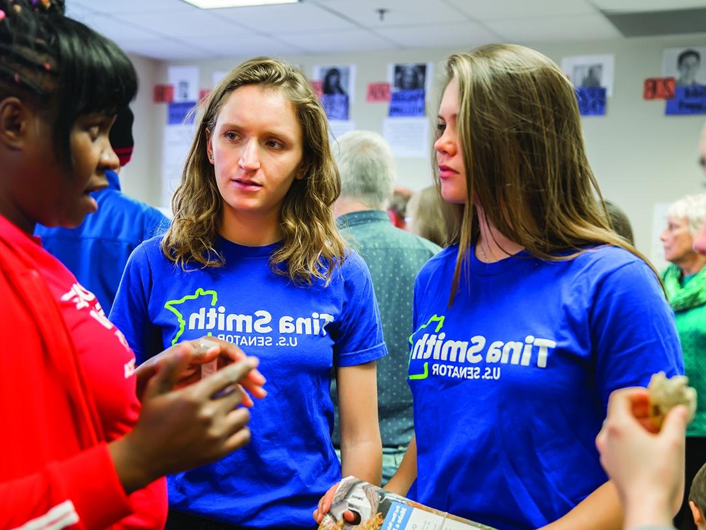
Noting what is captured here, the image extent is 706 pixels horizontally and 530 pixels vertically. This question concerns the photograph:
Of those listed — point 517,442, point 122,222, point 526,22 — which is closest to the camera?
point 517,442

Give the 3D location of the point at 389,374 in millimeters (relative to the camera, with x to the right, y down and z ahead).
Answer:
(113, 339, 2385)

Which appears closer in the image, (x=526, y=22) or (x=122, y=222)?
(x=122, y=222)

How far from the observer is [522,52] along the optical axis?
128cm

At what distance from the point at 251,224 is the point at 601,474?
846 millimetres

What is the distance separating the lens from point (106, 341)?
96 cm

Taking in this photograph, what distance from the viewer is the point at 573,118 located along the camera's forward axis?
1.29m

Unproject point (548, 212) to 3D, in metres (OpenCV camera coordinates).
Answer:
(0.32, -0.09, 1.27)

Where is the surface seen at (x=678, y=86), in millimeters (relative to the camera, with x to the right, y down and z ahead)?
(2217, -1215, 5251)

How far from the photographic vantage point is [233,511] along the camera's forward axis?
1.41 metres

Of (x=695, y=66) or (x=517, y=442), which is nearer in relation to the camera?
(x=517, y=442)

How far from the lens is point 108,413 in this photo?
95 cm

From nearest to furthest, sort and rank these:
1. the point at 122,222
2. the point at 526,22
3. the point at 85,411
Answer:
the point at 85,411 < the point at 122,222 < the point at 526,22

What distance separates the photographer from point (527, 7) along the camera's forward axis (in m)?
4.61

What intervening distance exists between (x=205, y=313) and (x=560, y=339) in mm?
685

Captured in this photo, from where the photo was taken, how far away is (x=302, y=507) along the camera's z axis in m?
1.45

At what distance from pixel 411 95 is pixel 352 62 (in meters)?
0.58

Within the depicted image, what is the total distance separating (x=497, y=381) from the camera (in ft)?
3.94

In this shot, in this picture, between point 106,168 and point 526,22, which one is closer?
point 106,168

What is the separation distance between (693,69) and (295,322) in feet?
15.1

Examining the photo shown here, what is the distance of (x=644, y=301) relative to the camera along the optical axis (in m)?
1.14

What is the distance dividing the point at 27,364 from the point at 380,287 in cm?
166

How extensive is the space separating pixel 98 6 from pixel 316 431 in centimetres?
427
